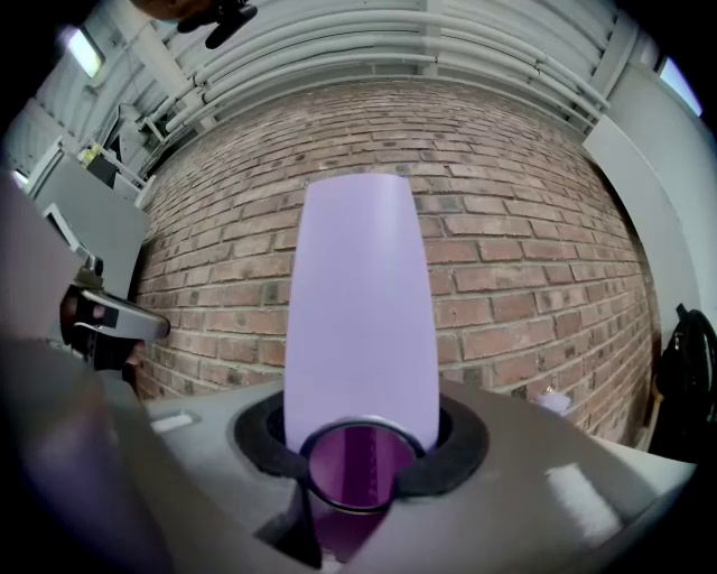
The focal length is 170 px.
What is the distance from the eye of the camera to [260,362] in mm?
284

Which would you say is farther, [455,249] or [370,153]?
[370,153]

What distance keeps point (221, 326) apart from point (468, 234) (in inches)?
22.44

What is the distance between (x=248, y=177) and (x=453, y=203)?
608 millimetres

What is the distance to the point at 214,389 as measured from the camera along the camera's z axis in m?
0.276

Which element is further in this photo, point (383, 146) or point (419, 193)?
point (383, 146)

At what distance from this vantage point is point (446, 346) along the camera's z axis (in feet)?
0.847

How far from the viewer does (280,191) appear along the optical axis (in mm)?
395

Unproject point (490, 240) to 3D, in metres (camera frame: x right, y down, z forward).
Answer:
(0.278, -0.096, 0.297)

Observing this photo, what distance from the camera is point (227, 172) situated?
0.480 metres

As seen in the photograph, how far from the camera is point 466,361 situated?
0.247 m

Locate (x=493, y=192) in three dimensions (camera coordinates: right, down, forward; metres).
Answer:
(0.344, -0.238, 0.328)

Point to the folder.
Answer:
(359, 304)

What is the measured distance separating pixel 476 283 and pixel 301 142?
2.153ft

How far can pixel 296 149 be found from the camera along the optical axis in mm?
447

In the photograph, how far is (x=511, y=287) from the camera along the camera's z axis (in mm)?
268

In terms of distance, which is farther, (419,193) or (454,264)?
(419,193)

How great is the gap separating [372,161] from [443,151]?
0.214m
